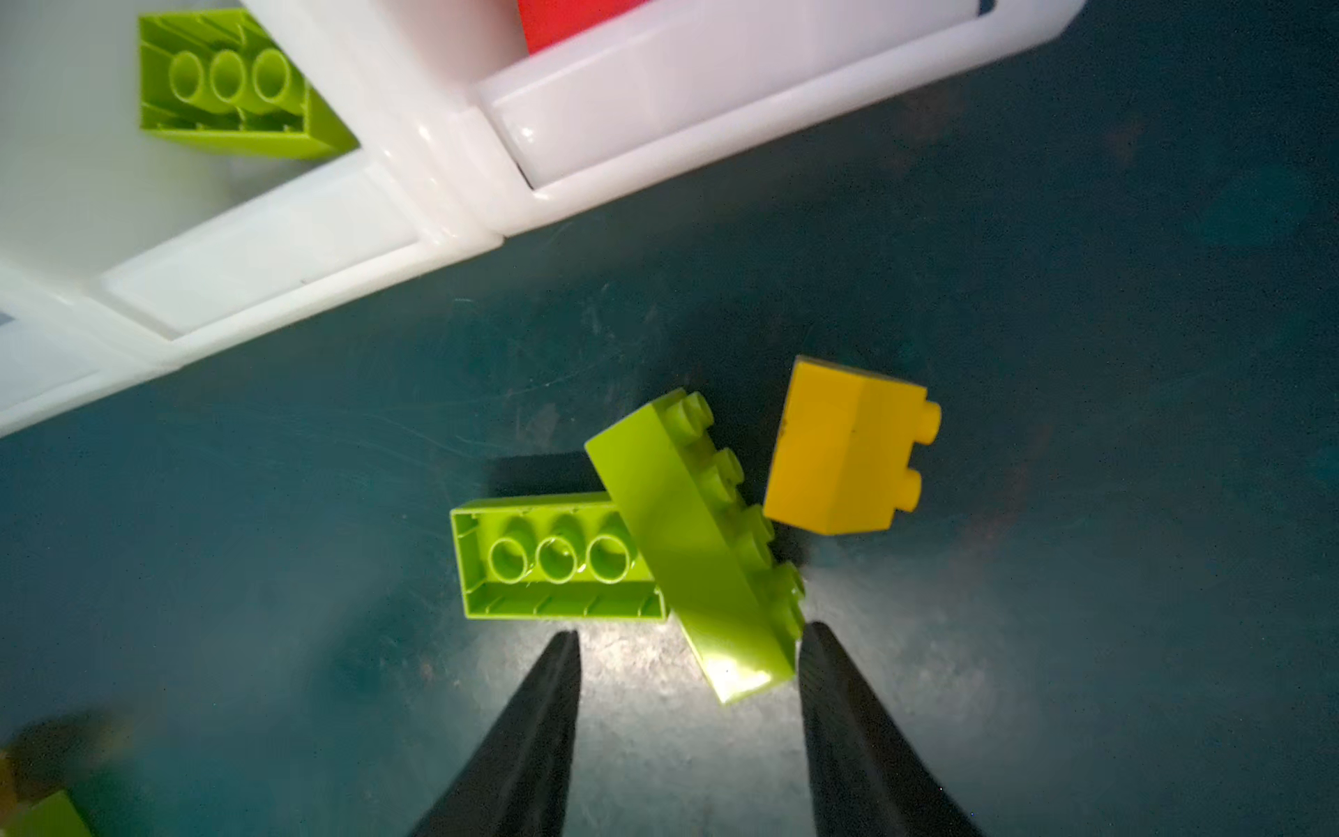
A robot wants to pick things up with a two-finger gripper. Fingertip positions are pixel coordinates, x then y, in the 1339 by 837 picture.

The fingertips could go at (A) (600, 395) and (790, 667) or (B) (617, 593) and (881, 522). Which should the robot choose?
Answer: A

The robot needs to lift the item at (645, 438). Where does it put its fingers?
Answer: [[656, 365], [788, 660]]

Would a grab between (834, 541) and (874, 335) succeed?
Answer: Yes

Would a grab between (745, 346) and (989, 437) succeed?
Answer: Yes

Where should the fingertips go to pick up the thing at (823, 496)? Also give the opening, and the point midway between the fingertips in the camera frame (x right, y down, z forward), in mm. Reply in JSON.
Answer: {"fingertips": [[792, 310], [900, 550]], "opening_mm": 61, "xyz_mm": [44, 6, 116]}

